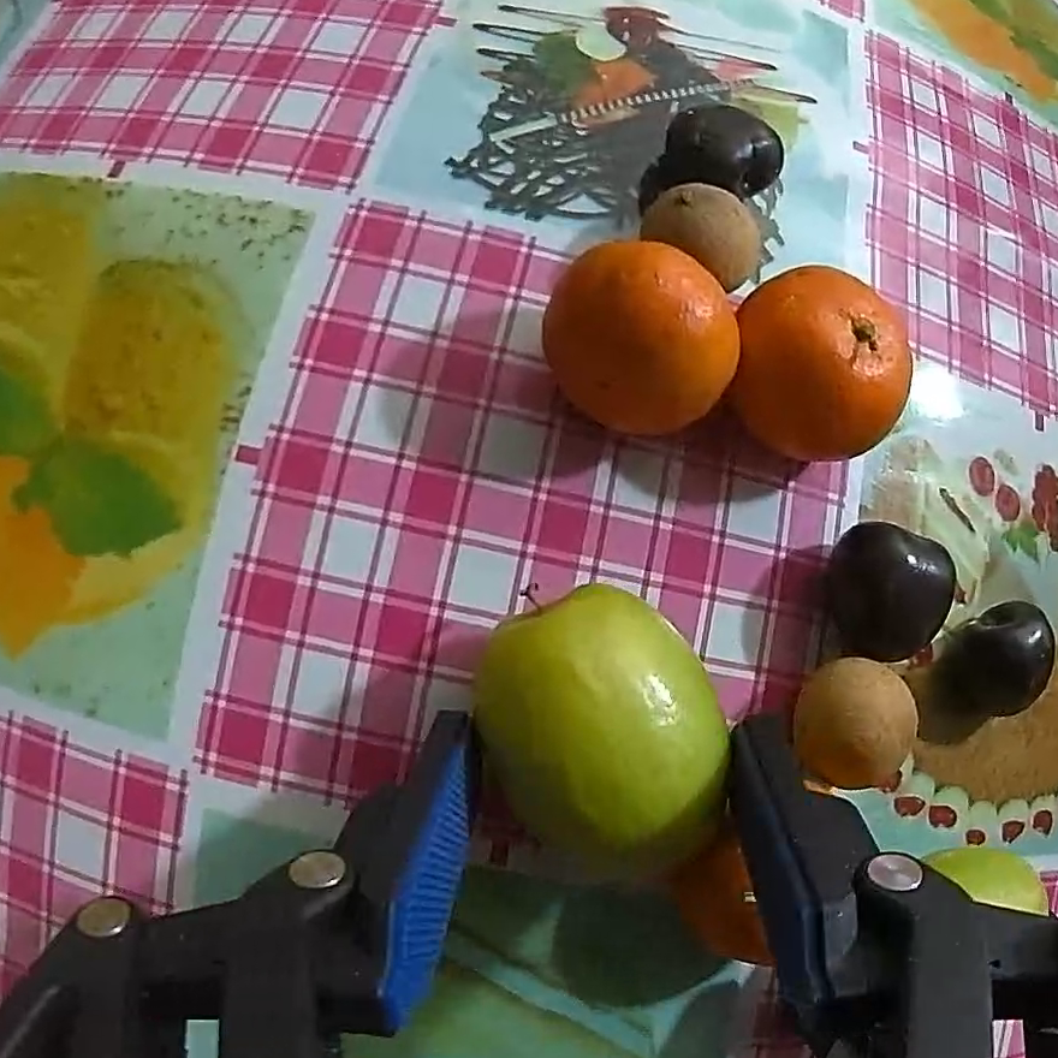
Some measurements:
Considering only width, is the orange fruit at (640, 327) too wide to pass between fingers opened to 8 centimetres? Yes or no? no
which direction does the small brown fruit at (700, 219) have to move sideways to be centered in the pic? left
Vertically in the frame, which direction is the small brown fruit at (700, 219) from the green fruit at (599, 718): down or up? up
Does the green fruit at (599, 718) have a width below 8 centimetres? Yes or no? yes
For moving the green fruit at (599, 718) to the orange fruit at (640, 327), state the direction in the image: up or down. up
